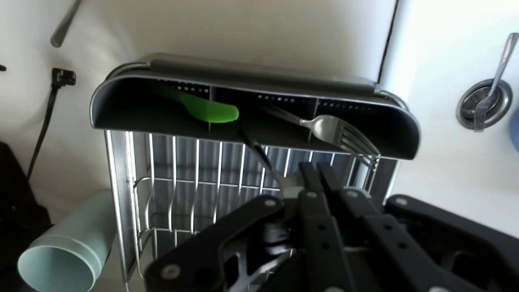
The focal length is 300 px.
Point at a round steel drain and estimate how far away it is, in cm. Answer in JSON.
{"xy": [476, 92], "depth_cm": 61.7}
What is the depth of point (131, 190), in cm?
38.3
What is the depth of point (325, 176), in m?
0.146
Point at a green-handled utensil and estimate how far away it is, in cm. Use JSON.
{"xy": [208, 110], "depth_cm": 26.8}
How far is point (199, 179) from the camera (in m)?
0.425
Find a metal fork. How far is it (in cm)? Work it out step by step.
Position in the image: (332, 130)
Edge pixels: (316, 136), (328, 115)
Span in the image = √((328 − 316)² + (136 − 115)²) = 24 px
Real span ≈ 2.2 cm
Depth = focal length × real span / span in the image = 300 × 2.2 / 24 = 27.5 cm
